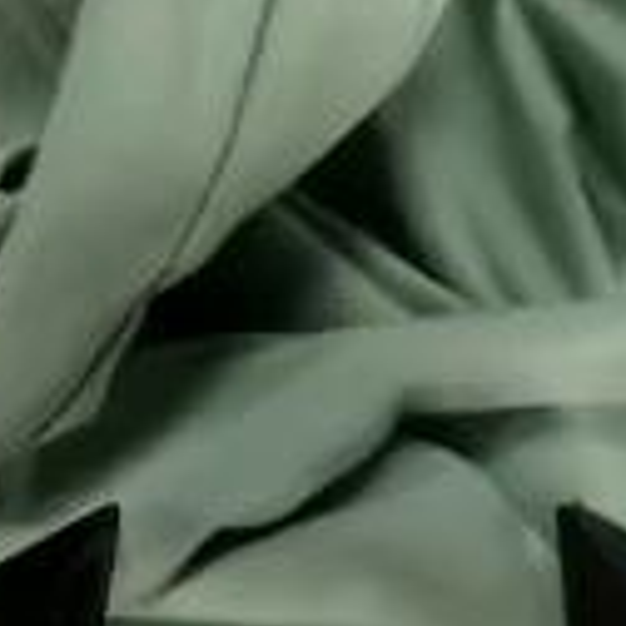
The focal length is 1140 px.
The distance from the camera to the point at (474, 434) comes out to 26.6 centimeters.
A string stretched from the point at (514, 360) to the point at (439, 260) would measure 3.2 centimeters.
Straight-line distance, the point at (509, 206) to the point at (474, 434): 5.5 centimeters.
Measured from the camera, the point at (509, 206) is 27.1 centimeters away.
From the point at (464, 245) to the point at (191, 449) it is 8.0 centimeters.
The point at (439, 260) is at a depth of 26.9 centimeters.
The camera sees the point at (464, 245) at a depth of 26.9 centimeters.
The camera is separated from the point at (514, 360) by 25.1 centimeters.
